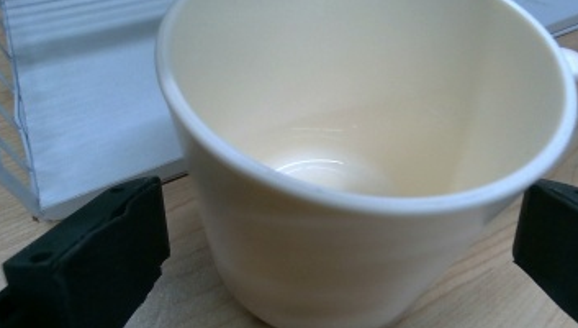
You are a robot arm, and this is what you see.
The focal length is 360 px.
Let me know the depth of the glossy cream ceramic mug at (365, 143).
Options: 31.1 cm | 14.7 cm | 6.9 cm | 66.0 cm
-> 14.7 cm
How far from the camera would you say point (84, 184) is?
Options: 8.6 cm | 13.6 cm
-> 13.6 cm
What's the camera's distance to point (182, 4)?
Options: 8.3 cm | 4.9 cm
-> 8.3 cm
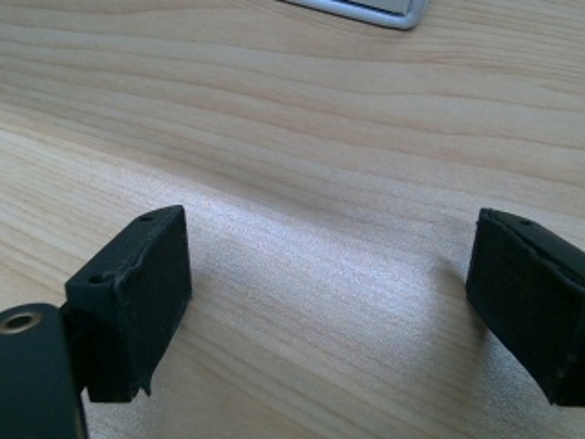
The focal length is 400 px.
Let me know the depth of point (434, 368).
Options: 1.3 cm | 9.4 cm | 4.9 cm | 2.6 cm
-> 9.4 cm
How far from the camera would you say point (44, 205) is?
Options: 11.6 cm | 18.7 cm
-> 11.6 cm
What's the camera's distance to point (490, 383)?
Options: 18.7 cm | 9.3 cm
-> 9.3 cm
